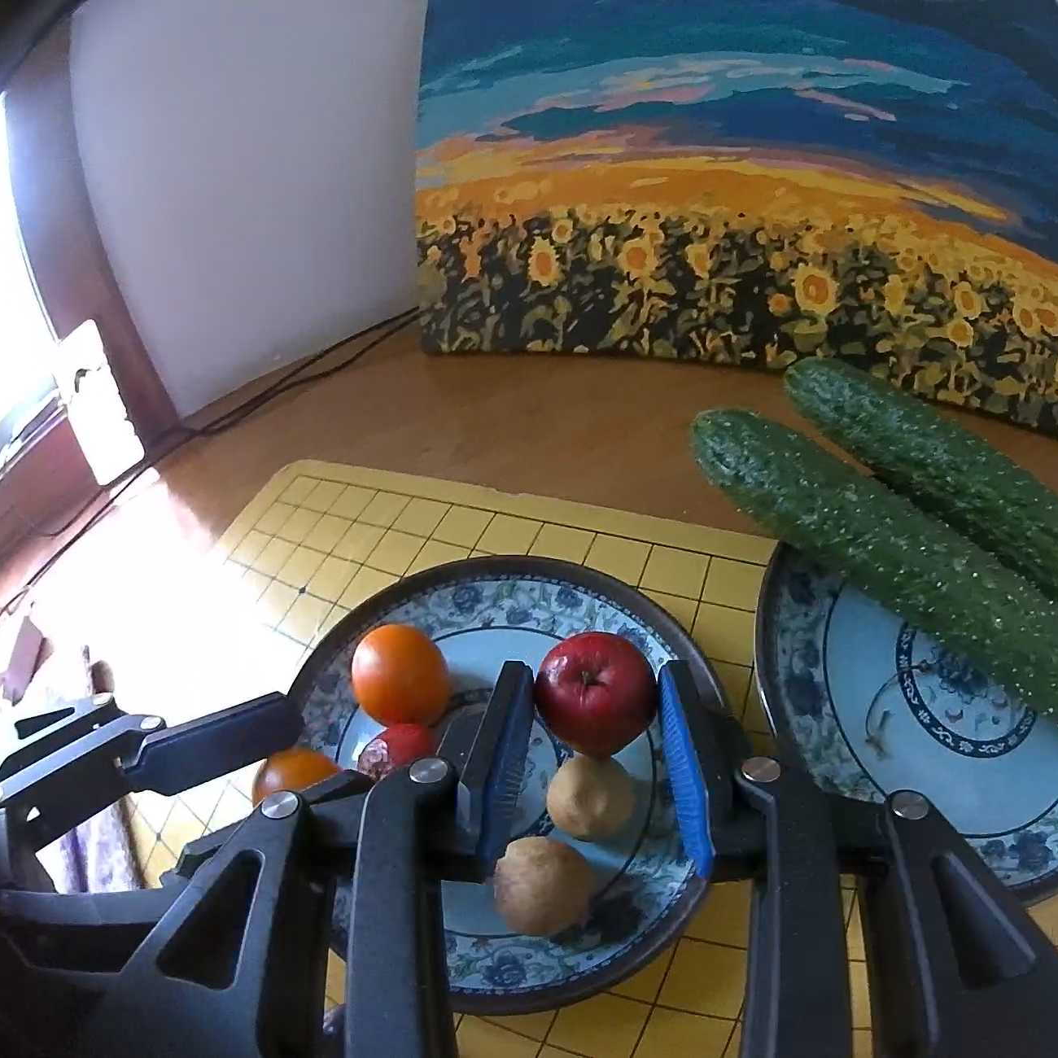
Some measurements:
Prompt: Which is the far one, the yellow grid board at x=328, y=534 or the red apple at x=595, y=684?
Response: Looks like the yellow grid board.

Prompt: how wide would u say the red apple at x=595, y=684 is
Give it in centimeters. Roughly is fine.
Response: Close to 3 cm.

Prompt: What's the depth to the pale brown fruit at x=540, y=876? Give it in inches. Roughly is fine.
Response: Depth: 4 in.

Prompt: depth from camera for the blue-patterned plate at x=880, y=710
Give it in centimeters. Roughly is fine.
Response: Maybe 14 cm.

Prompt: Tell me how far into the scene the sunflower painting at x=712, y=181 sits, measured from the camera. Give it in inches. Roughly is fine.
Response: 9 in or so.

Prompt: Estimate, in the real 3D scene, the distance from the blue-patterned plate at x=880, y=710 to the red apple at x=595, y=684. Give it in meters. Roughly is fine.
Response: Somewhere around 0.10 m.

